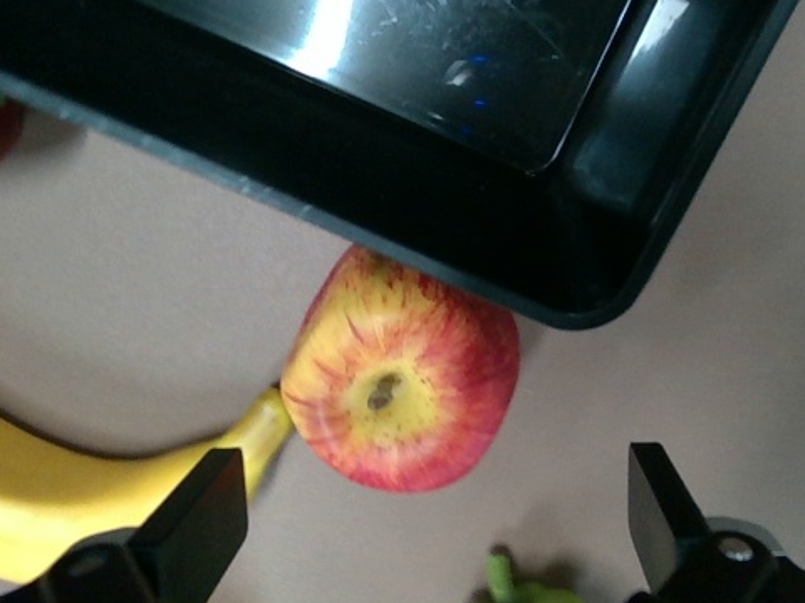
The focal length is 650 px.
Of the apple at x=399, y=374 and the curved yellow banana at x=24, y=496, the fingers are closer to the apple.
